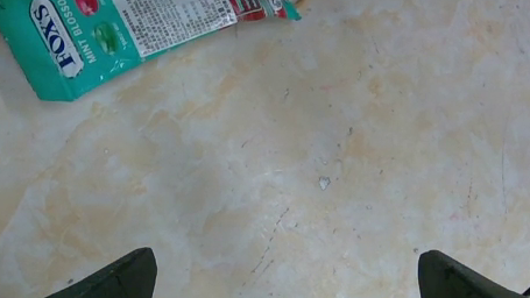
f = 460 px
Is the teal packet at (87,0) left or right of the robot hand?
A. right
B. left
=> B.
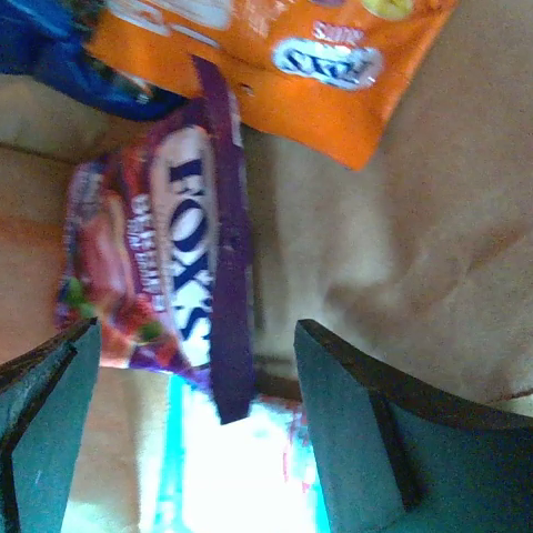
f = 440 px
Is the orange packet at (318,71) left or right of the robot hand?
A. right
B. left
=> A.
